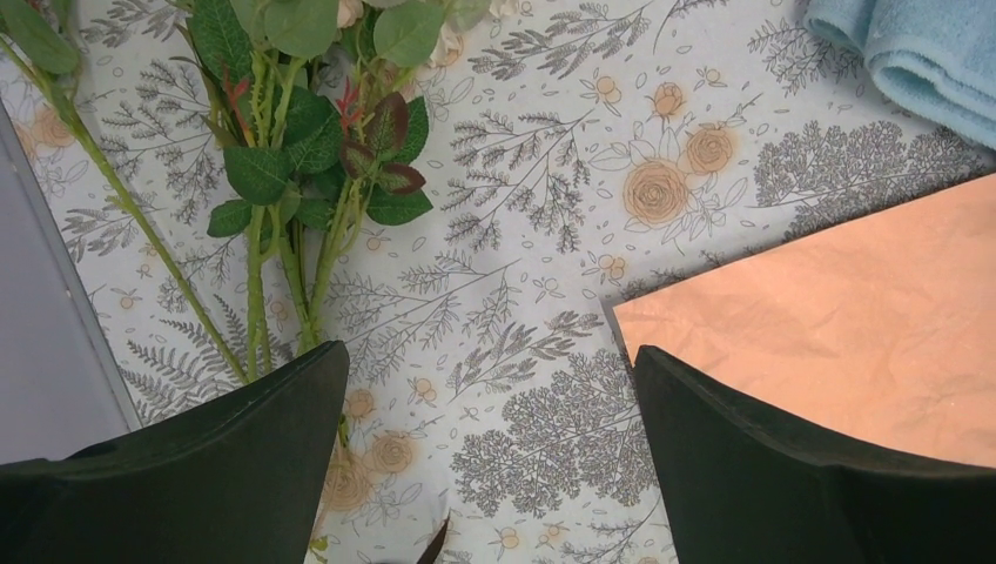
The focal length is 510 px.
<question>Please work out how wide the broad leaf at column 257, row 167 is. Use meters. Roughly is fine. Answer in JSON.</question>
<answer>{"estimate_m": 0.03}</answer>
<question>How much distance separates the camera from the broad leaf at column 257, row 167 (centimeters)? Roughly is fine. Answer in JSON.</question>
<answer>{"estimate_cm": 26}</answer>
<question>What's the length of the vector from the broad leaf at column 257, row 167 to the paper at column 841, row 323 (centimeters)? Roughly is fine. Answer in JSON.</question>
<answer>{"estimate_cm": 35}</answer>
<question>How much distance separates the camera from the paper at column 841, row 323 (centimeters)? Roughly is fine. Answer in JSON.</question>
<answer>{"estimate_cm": 30}</answer>
